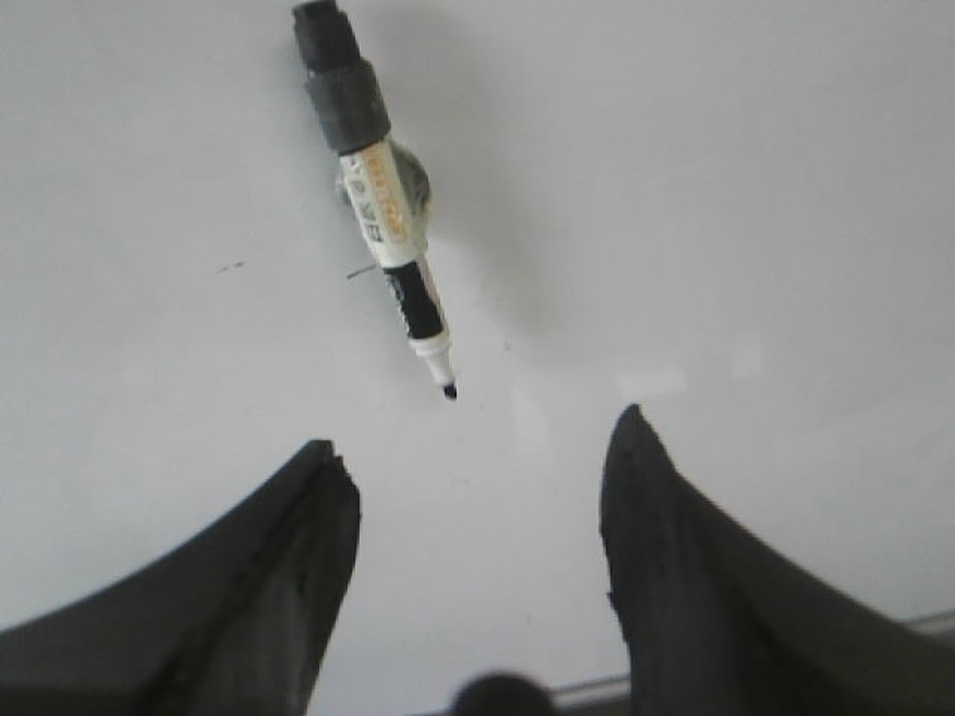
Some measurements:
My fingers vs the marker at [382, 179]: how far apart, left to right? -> 2.7 centimeters left
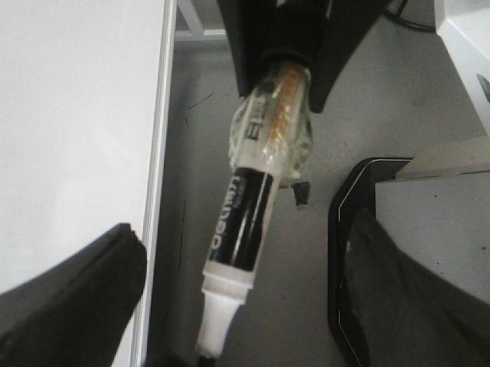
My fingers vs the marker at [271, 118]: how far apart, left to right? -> 0.9 centimeters right
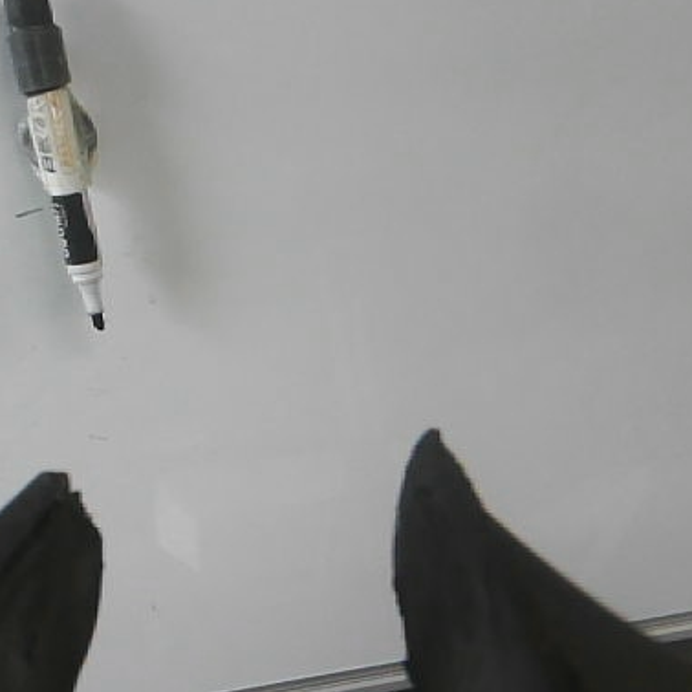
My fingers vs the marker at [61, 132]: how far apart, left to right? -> 6.7 centimeters left
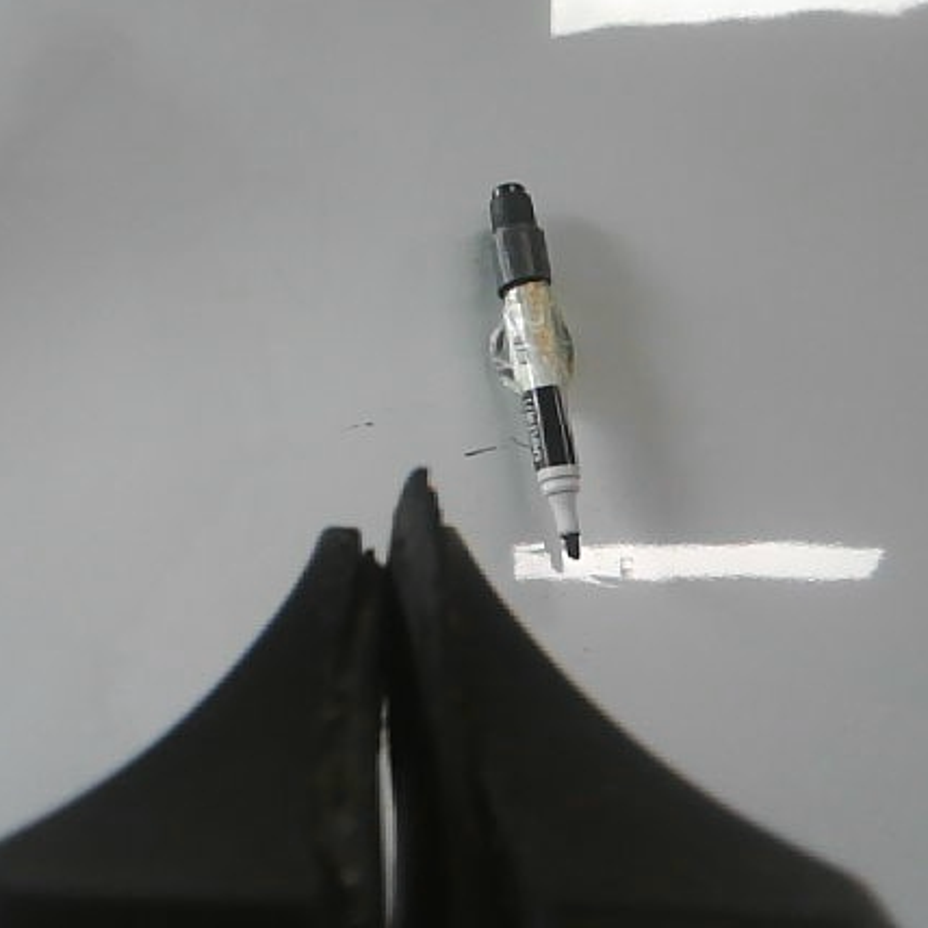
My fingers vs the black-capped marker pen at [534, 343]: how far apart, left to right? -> 5.2 centimeters right
